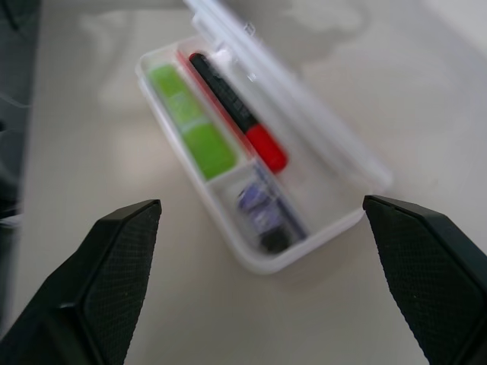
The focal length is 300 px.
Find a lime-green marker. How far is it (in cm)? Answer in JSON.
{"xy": [214, 156], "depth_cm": 19.3}
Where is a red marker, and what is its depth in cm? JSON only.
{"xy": [264, 144], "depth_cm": 19.2}
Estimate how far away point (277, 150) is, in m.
0.190
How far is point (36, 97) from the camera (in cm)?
23.7
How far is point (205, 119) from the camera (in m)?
0.208
